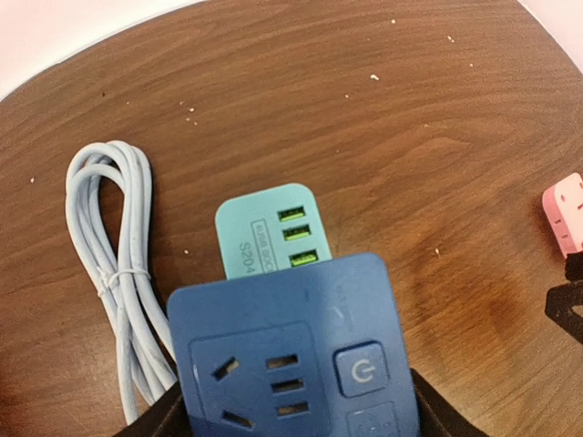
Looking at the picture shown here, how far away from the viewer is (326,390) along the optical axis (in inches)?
2.55

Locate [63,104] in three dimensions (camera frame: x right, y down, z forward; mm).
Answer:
(-206, -108, 198)

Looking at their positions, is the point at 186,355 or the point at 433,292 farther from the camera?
the point at 433,292

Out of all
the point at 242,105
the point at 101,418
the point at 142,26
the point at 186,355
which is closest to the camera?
the point at 186,355

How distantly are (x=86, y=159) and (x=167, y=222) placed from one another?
0.073m

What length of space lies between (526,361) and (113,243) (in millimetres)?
283

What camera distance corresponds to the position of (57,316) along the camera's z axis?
6.00 inches

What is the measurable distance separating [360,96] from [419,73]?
0.208 ft

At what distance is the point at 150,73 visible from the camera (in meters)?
0.206

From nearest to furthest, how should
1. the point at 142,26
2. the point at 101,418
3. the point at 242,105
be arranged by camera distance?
the point at 101,418 < the point at 242,105 < the point at 142,26

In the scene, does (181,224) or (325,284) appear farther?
(181,224)

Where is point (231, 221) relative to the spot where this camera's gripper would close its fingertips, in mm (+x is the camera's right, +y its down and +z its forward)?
(-33, -56, 50)

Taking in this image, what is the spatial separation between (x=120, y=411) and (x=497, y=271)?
0.253m

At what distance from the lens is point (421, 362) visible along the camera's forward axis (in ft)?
0.510

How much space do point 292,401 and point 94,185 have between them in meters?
0.182

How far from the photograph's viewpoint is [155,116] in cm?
19.4

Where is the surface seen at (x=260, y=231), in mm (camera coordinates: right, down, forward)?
(-18, 2, 142)

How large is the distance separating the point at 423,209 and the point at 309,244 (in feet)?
0.280

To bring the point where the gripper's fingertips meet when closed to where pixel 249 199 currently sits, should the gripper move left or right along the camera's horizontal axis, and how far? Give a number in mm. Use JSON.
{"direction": "left", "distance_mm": 25}

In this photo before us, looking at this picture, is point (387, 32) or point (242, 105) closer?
point (242, 105)

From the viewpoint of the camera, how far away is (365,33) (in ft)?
0.740

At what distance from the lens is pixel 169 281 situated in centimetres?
16.3

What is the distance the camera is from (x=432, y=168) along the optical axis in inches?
7.47

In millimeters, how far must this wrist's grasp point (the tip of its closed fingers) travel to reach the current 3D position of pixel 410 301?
96

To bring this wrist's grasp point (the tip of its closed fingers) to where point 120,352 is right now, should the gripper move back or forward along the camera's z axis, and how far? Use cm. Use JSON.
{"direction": "forward", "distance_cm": 3.2}

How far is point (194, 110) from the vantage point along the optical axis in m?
0.196

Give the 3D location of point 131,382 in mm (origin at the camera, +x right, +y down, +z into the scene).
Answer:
(-83, 77, 123)
